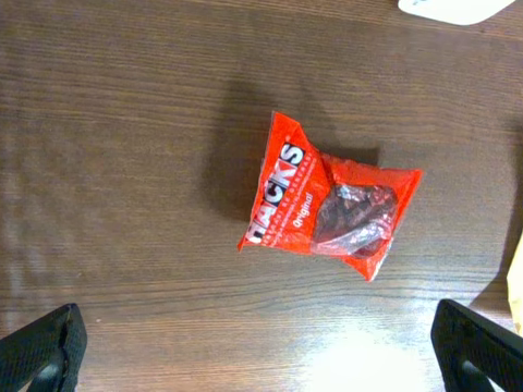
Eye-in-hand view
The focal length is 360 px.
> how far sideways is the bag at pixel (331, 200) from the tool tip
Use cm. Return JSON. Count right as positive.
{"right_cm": 6.0}
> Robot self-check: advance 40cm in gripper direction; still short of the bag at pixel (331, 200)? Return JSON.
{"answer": false}
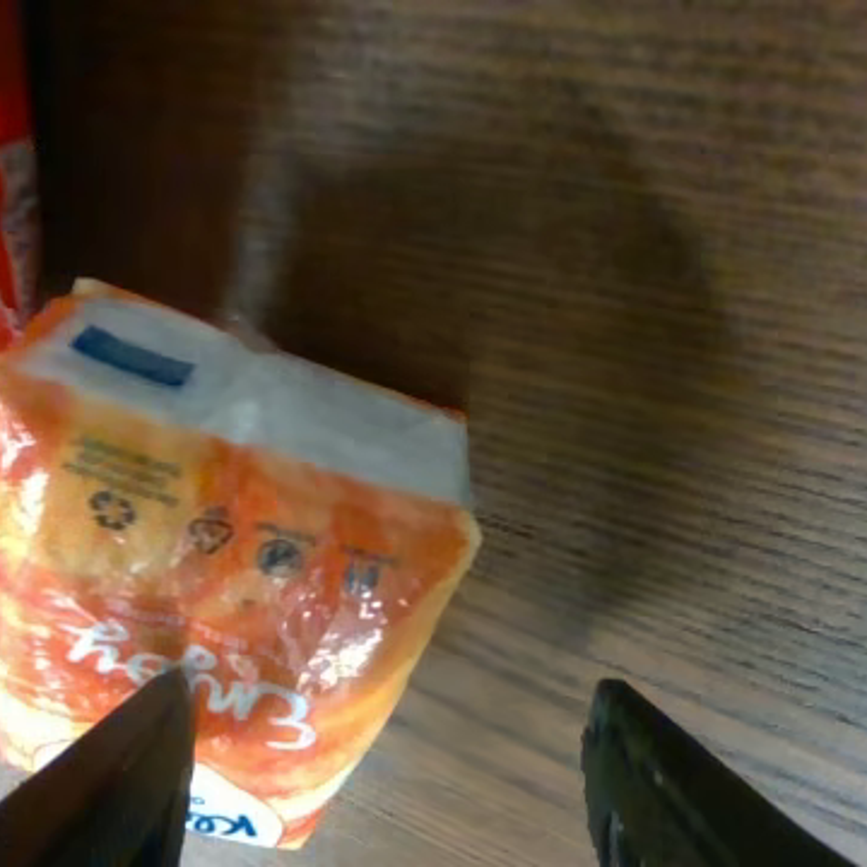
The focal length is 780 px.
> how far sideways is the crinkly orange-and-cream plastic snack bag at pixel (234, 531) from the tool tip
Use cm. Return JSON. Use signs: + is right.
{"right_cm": -1.6}
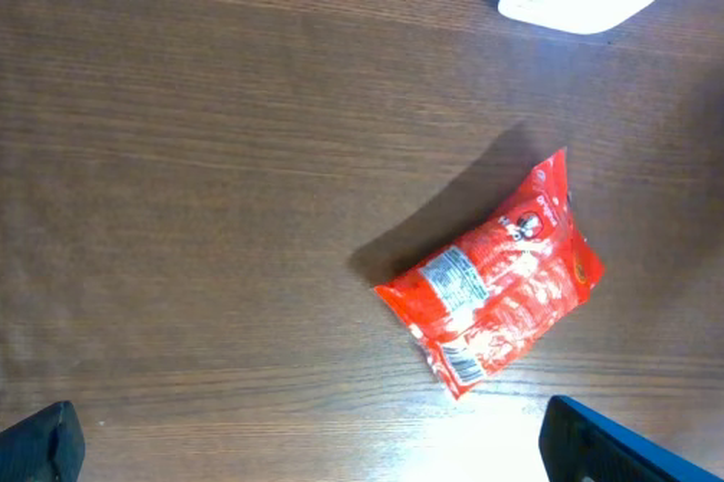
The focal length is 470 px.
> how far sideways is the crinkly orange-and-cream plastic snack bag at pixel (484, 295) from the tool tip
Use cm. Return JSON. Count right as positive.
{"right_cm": 11.3}
